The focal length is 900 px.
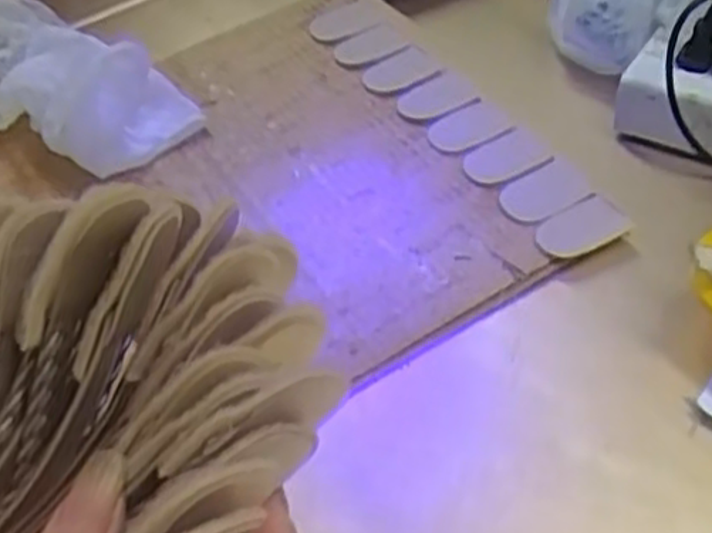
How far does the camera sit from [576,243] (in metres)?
0.451

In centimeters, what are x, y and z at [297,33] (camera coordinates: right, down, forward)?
(-3.7, -15.7, 61.7)

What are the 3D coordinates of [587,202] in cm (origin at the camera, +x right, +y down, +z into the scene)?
(12.3, -3.4, 46.5)

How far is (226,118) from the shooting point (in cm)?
56.4

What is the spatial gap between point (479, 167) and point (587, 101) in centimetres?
9.9

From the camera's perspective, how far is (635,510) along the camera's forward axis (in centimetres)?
35.8

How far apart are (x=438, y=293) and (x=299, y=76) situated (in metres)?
0.212

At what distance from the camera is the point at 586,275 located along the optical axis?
44.9 cm

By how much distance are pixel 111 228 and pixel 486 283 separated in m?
0.243

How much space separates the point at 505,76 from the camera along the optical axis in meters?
0.577

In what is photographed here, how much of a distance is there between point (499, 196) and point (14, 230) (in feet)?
0.925

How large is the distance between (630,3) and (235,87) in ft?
0.821

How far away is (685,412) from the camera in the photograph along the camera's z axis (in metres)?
0.385

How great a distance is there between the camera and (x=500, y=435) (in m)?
0.395

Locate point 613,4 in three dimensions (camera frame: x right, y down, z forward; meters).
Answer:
(0.155, -0.157, 0.523)

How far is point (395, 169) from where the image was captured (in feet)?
1.680

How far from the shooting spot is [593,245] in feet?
1.473
